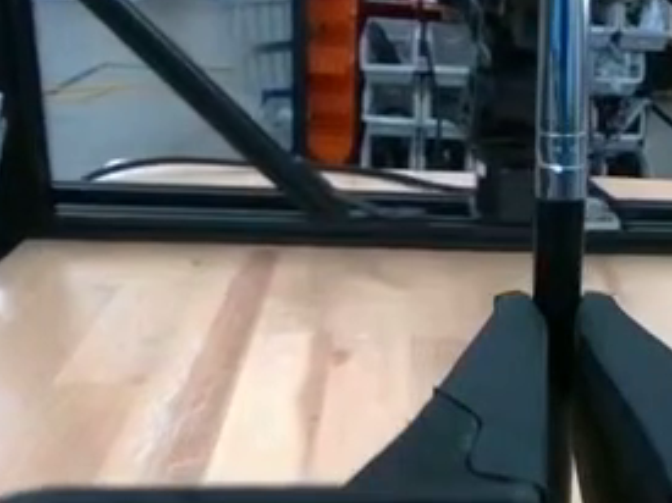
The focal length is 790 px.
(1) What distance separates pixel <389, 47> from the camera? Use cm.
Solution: 236.0 cm.
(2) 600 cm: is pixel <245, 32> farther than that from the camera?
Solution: No.
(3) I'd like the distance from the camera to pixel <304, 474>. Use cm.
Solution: 37.4 cm.
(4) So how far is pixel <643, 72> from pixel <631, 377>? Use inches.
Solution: 85.4 in.
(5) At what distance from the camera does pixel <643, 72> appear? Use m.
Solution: 2.024 m.
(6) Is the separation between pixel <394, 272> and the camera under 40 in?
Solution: Yes.
